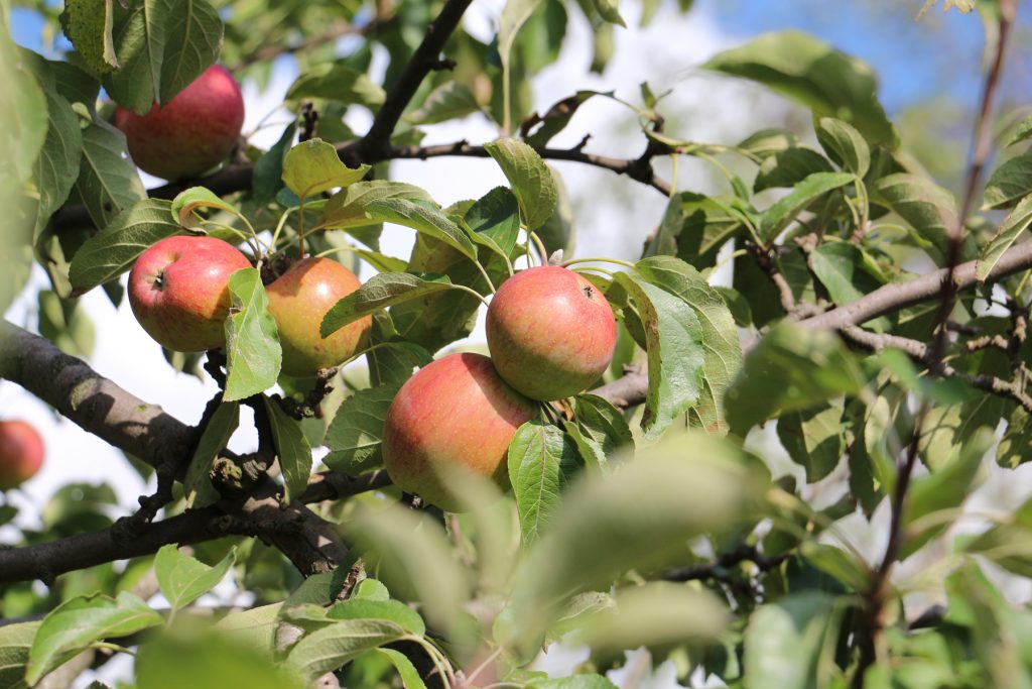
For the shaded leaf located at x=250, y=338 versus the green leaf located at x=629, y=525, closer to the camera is the green leaf.
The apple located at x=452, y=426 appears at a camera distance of 652mm.
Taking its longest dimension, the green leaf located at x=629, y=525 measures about 93mm.
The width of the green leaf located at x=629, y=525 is 34mm.
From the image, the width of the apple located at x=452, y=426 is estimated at 65mm.
